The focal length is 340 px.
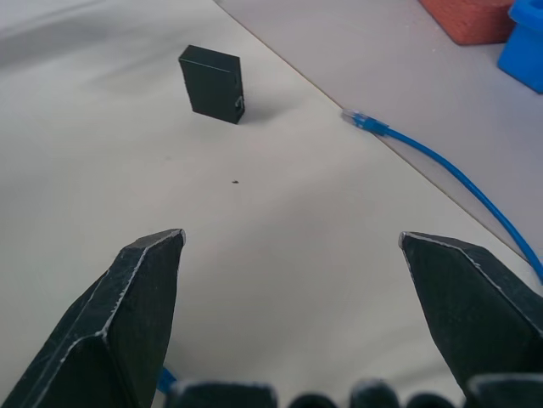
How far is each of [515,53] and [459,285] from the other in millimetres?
335

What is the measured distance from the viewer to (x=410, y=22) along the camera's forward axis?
36.7 centimetres

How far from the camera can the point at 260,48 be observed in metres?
0.33

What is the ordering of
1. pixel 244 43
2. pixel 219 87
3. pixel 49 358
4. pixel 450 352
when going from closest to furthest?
pixel 49 358, pixel 450 352, pixel 219 87, pixel 244 43

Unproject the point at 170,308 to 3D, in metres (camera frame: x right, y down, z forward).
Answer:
(-0.025, 0.027, 0.086)

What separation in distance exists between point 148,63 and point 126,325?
310 mm

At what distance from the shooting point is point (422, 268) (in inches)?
3.52

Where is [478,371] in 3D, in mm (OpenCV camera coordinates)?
(44, 35, 68)

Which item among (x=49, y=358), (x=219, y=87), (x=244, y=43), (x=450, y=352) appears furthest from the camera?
(x=244, y=43)

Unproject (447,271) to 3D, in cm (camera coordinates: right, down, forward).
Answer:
(4.3, 1.6, 7.9)

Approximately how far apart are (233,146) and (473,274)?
0.21 meters

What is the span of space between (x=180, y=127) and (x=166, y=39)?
5.11 inches

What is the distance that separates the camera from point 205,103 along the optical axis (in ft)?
0.88

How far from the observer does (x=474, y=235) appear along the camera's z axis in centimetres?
22.0

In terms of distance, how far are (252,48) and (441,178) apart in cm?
21.7

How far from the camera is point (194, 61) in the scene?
0.24 meters

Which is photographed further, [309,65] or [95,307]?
[309,65]

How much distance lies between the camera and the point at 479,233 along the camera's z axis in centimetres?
22.2

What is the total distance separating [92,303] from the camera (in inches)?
2.42

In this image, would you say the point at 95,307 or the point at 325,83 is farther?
the point at 325,83

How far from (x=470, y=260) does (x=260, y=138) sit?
0.21 metres

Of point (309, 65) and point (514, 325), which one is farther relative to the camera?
point (309, 65)

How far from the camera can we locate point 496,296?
6.4 centimetres
